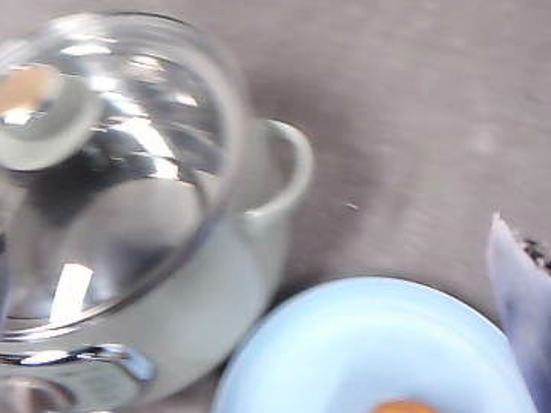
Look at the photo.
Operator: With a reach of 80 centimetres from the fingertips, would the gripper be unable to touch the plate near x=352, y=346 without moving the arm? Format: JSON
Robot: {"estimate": false}
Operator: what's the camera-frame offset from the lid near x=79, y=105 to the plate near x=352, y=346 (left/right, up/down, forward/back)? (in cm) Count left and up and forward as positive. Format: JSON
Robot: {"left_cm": -16.4, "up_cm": -15.6, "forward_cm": 5.3}
